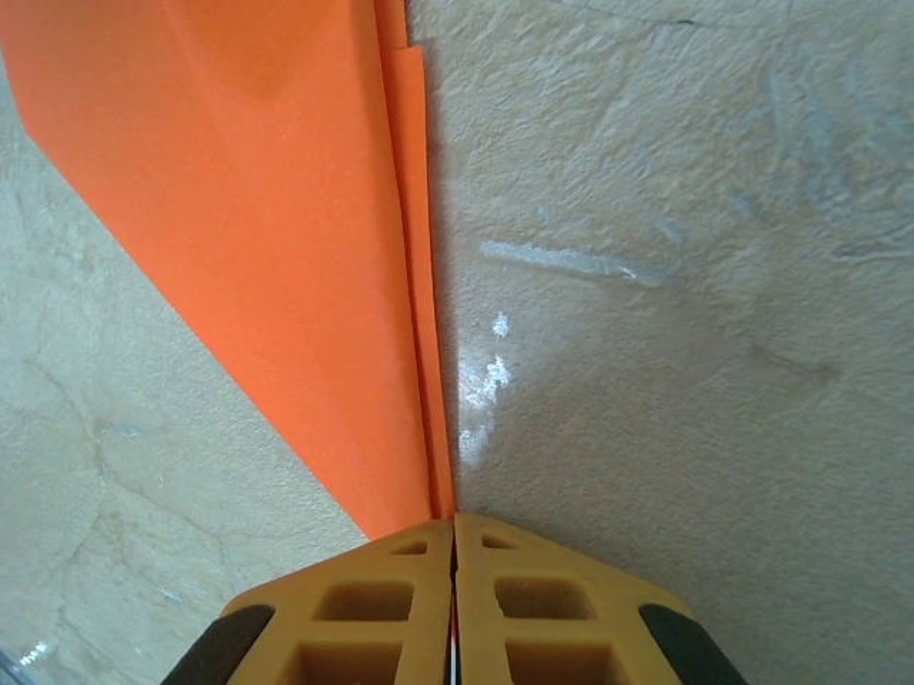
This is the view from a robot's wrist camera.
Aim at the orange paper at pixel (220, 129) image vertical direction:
up
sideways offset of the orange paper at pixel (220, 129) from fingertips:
left 0.040 m
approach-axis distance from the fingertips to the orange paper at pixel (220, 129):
0.031 m
